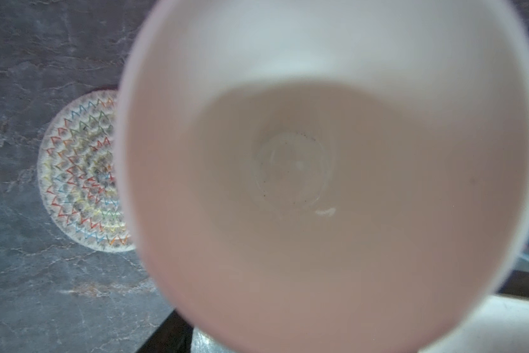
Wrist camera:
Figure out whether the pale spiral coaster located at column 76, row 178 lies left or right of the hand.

Left.

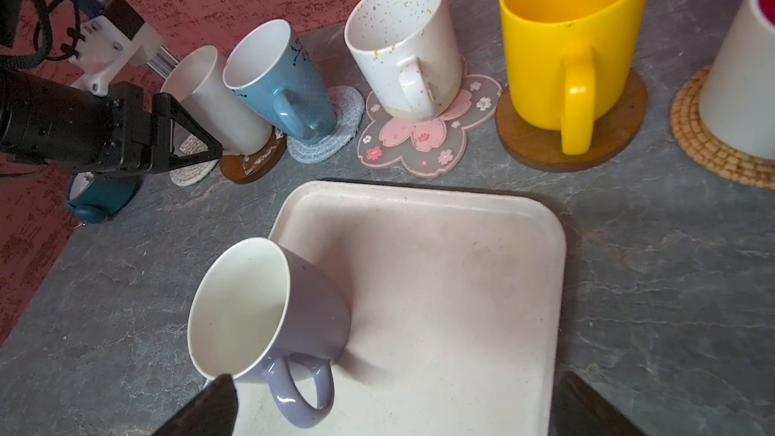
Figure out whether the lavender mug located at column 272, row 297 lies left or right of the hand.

Left.

